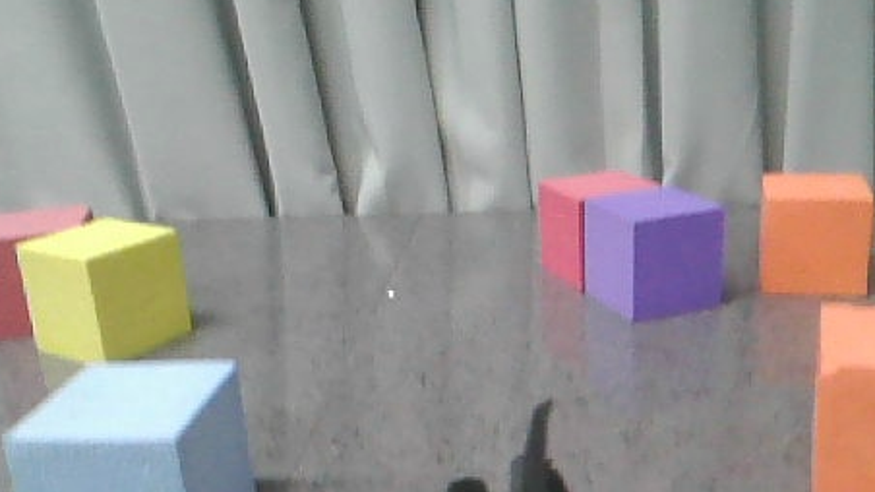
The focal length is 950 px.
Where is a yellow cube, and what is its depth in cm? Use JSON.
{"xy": [105, 279], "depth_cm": 50.5}
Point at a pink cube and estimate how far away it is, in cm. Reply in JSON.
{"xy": [562, 194], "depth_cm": 59.6}
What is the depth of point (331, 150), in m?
0.80
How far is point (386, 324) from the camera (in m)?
0.56
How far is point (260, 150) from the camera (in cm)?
80.5
